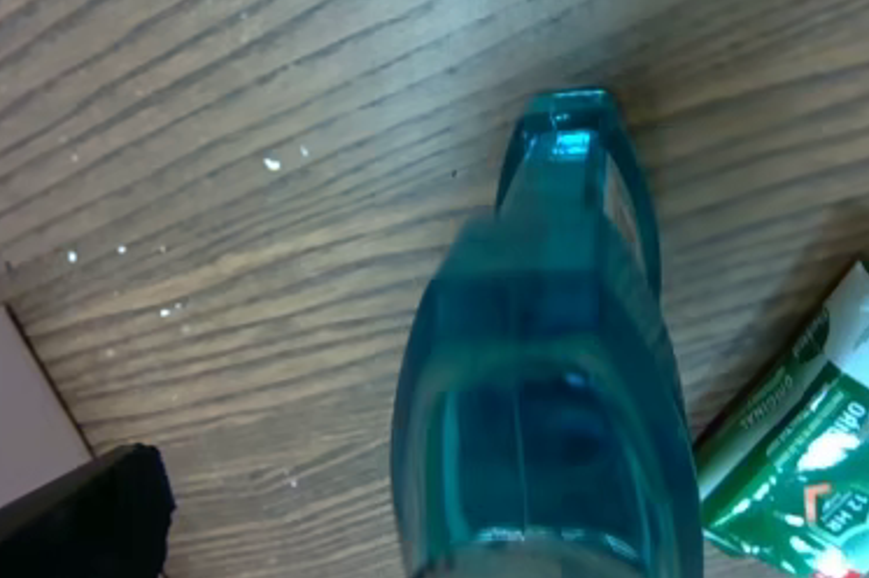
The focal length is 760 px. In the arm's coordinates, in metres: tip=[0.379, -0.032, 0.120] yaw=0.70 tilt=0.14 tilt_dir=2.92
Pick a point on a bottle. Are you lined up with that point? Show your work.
Bottle: pixel (541, 467)
Going straight down, the gripper lands at: (556, 195)
Gap right in the image ≈ 0.004 m
Gap up in the image ≈ 0.014 m (measured in the arm's xy plane; from this camera angle, the point appears below the landing spot)
Image right, in the arm's axes = (cos(yaw), sin(yaw)) = (cos(0.70), sin(0.70)) = (0.765, 0.644)
Image up, in the arm's axes = (-sin(yaw), cos(yaw)) = (-0.644, 0.765)
Move = gap right × image right + gap up × image up = 0.004 × (0.765, 0.644) + 0.014 × (-0.644, 0.765) = (-0.006, 0.013) m
New position = tip + move = (0.379, -0.032) + (-0.006, 0.013) = (0.373, -0.019) m
Distance to move = √((-0.006)² + 0.013²) = 0.014 m
Lined up (within 0.02 m)? 0.014 < 0.02, so yes
